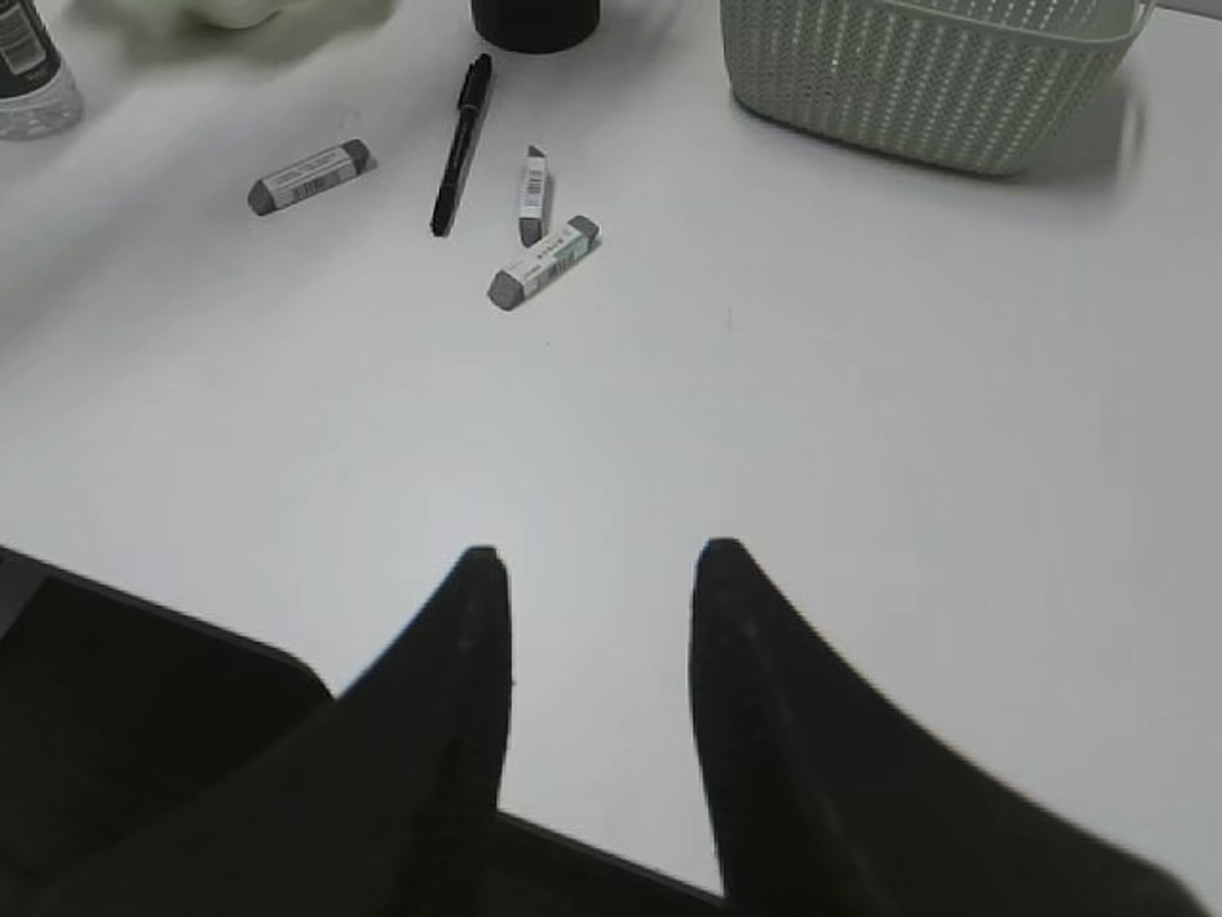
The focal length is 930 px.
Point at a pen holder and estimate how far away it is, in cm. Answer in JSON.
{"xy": [531, 27], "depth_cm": 53.0}
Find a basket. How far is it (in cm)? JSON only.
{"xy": [961, 85], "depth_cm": 44.1}
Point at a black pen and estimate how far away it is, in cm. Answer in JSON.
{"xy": [472, 96], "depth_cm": 50.5}
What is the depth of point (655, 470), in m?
0.382
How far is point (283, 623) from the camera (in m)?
0.345
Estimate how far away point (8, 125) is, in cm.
47.6
